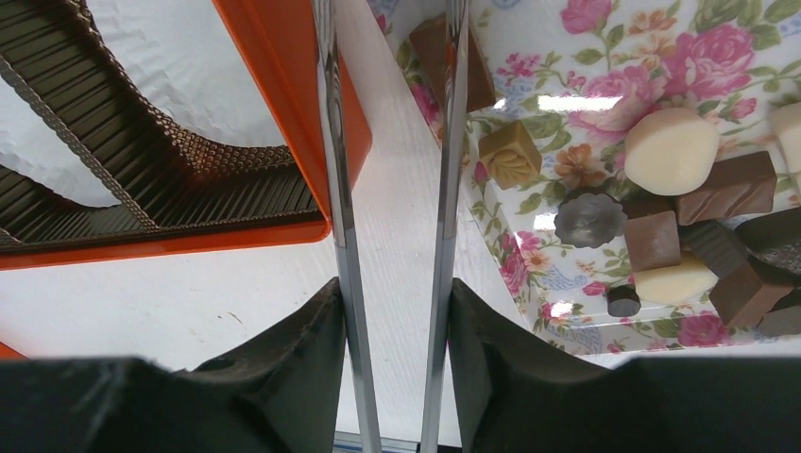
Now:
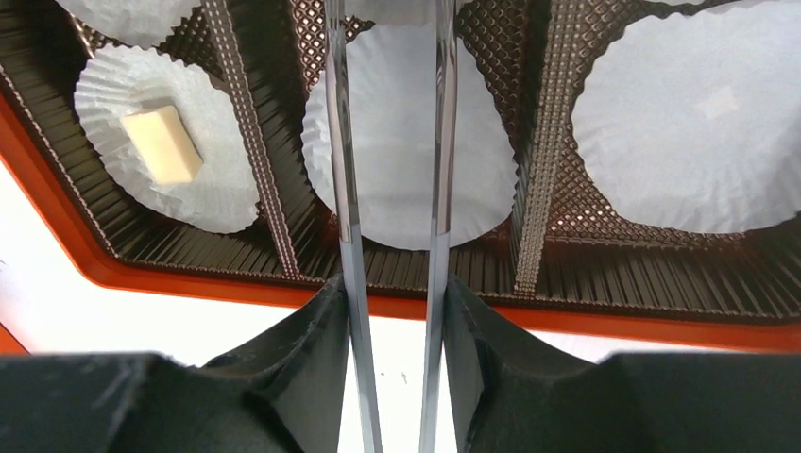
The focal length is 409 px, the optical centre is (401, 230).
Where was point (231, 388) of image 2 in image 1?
on the gripper
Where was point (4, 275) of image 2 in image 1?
out of view
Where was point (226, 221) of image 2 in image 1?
out of view
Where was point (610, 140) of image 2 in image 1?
[172, 80]
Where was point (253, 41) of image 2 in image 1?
out of view
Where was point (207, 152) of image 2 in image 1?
out of view
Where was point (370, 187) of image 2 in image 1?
[63, 161]
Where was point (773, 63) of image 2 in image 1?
out of view
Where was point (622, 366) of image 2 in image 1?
on the gripper
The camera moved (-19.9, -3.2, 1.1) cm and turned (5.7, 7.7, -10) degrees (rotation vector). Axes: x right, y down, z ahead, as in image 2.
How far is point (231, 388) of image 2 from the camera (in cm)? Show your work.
In image 1: it moves with the camera, so can't triangulate
Estimated depth ≈ 4.4 cm
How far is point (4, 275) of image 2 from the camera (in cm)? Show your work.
In image 1: out of view, so can't triangulate
Estimated depth ≈ 32.2 cm
